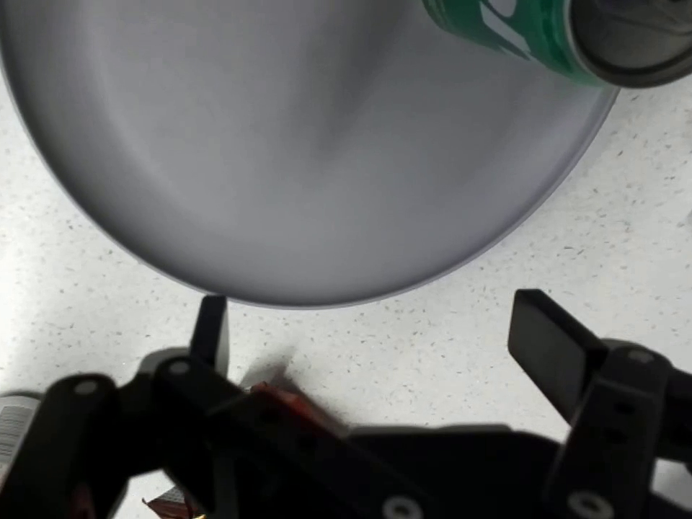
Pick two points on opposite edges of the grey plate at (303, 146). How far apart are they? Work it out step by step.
True span ≈ 24.8 cm
Opposite edges: (41, 153), (582, 153)
Span in pixels = 582 - 41 = 541 px
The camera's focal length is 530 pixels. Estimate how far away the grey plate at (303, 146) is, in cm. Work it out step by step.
Distance = focal length × true span / span in pixels = 530 × 24.8 / 541 = 24.3 cm
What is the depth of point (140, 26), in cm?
22.2
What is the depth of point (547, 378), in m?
0.139
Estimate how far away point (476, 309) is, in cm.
31.8
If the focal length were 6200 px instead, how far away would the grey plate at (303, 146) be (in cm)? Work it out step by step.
Distance = focal length × true span / span in pixels = 6200 × 24.8 / 541 = 284.2 cm
